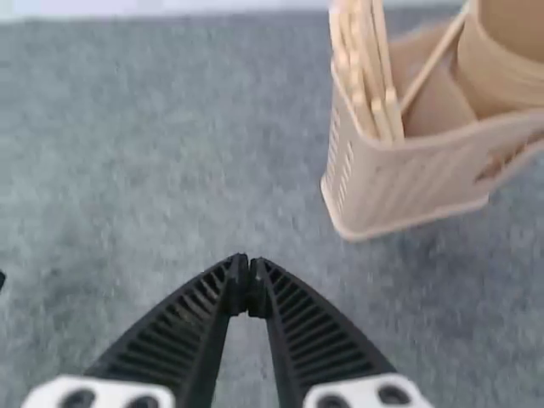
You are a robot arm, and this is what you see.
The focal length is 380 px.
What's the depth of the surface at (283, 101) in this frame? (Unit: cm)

Depth: 41.1 centimeters.

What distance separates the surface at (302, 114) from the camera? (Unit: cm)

That's 40.2 centimeters.

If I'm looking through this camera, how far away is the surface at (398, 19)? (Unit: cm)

The camera is 45.1 centimeters from the surface at (398, 19).

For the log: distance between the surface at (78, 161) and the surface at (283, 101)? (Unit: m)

The distance is about 0.220 meters.

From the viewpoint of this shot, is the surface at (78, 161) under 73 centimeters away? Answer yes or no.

yes

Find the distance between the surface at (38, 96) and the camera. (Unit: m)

It's 0.436 meters away.

